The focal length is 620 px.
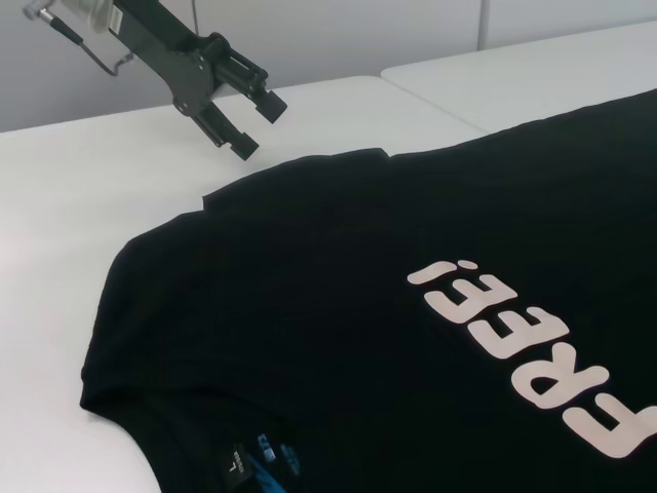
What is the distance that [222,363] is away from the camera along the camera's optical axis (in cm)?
36.0

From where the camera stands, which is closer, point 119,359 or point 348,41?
point 119,359

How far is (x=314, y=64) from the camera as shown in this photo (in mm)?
884

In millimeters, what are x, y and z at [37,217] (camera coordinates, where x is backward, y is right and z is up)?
(-534, -253, 27)

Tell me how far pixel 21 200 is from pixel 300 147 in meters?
0.26

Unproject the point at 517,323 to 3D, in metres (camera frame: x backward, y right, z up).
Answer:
(-0.383, 0.112, -0.046)

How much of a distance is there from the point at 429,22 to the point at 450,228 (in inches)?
20.51

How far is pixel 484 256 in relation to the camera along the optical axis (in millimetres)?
448

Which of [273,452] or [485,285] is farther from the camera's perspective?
[485,285]

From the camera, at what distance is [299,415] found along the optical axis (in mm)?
325

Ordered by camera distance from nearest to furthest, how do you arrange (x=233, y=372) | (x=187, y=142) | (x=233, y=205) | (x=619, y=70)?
1. (x=233, y=372)
2. (x=233, y=205)
3. (x=187, y=142)
4. (x=619, y=70)

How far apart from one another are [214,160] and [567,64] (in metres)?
0.52

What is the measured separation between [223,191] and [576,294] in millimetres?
301

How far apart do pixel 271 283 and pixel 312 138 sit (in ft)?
0.91

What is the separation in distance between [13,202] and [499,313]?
0.43 metres

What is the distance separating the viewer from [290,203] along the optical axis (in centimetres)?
51.8

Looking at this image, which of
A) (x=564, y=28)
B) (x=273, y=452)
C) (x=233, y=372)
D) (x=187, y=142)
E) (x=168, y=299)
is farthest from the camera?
(x=564, y=28)

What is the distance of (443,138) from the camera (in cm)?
64.3

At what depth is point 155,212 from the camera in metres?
0.53

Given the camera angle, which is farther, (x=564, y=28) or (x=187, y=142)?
(x=564, y=28)

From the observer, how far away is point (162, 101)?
0.85 meters

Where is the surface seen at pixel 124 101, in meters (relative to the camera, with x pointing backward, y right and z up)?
(-0.837, -0.281, 0.197)

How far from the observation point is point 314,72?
2.921ft
